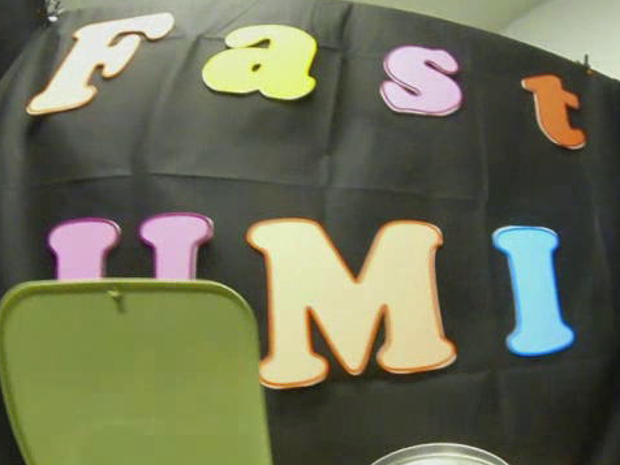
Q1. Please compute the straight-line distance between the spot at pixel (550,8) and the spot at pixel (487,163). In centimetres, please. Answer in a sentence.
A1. I'd say 131.9 cm.

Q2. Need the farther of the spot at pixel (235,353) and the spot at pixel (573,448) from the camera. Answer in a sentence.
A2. That's the spot at pixel (573,448).

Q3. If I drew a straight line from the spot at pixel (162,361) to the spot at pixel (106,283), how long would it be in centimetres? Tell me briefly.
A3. 6.5 cm

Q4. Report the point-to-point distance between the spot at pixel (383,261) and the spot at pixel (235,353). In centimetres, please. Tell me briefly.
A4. Approximately 46.7 cm.

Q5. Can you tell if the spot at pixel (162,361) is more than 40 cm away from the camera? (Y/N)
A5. N

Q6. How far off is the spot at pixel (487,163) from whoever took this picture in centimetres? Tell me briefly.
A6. Approximately 78.6 cm.

